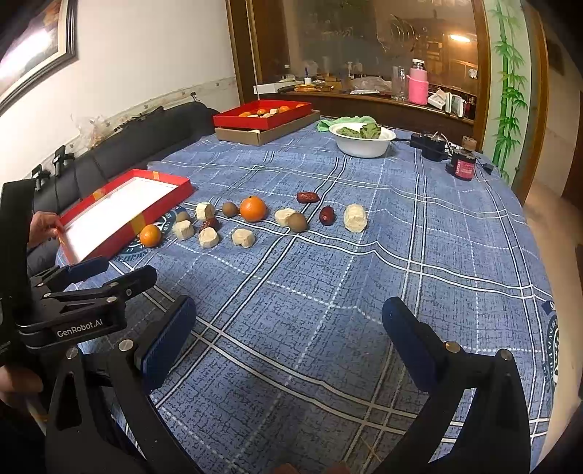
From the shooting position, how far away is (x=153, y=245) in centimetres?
27.7

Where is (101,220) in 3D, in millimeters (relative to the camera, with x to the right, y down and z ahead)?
(-384, -36, 340)

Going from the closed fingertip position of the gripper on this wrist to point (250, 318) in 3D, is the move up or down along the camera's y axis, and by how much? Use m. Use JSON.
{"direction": "down", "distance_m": 0.035}

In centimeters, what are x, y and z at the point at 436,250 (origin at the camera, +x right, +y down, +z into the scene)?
(17.8, 1.6, 22.7)

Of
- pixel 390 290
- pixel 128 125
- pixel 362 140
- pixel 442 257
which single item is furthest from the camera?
pixel 128 125

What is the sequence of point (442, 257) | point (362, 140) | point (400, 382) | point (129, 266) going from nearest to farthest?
point (400, 382), point (442, 257), point (129, 266), point (362, 140)

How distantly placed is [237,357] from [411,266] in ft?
0.639

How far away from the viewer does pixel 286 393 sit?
0.443 feet

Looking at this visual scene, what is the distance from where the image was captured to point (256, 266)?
0.241 m

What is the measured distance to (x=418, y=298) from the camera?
185 millimetres

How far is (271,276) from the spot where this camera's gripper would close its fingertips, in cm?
9.9

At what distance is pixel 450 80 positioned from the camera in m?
0.574

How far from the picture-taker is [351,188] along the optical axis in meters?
0.351

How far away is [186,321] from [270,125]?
1.884 ft

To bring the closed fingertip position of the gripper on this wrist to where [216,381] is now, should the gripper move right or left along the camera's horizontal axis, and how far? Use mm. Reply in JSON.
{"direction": "left", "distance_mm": 57}

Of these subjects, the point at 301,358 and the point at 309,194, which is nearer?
the point at 301,358

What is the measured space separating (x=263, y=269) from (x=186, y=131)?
138.8cm

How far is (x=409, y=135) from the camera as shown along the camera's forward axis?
0.564 meters

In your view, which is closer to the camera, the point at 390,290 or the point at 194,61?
the point at 390,290

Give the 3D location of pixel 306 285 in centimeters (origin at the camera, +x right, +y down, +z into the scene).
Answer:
(1.7, 4.6, 21.3)

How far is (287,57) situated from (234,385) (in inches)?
64.94

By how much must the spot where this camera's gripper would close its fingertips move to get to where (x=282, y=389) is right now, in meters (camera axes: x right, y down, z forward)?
(-0.005, 0.075, 0.009)

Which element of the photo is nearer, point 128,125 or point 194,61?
point 128,125

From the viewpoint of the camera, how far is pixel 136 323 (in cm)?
18.3

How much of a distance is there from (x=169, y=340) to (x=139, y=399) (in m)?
0.033

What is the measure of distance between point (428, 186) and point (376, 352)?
316 millimetres

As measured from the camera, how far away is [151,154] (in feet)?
3.664
